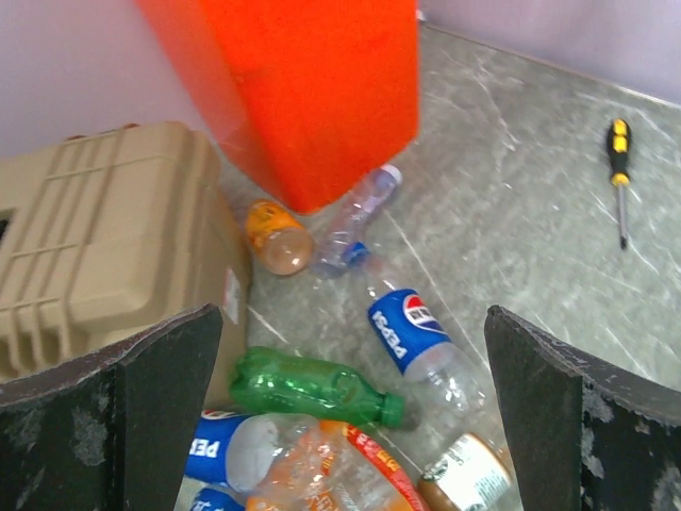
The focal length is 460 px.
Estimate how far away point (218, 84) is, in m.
0.50
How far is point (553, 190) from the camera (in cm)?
58.2
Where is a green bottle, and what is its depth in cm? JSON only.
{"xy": [285, 383], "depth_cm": 41.4}
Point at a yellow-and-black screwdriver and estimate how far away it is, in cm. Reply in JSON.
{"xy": [620, 130], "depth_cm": 58.6}
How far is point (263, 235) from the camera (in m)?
0.51
